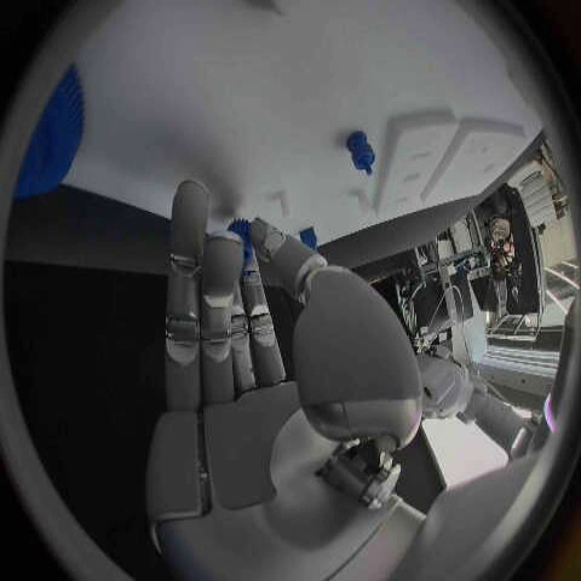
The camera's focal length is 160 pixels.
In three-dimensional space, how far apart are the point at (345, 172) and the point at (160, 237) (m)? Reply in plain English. The Euclidean distance from the point at (345, 172) to the point at (160, 237) measures 0.170 m.
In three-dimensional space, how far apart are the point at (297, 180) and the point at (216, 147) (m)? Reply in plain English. The Euclidean distance from the point at (297, 180) to the point at (216, 147) measures 0.061 m.
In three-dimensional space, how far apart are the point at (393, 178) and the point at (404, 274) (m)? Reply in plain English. The Euclidean distance from the point at (393, 178) to the point at (404, 274) measures 1.483 m.
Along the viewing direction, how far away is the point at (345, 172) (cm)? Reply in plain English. The point at (345, 172) sits 10.8 cm from the camera.
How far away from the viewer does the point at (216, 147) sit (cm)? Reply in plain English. In camera coordinates, the point at (216, 147) has a depth of 6.7 cm.
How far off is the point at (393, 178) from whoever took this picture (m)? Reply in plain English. From the viewpoint of this photo, the point at (393, 178) is 0.108 m away.
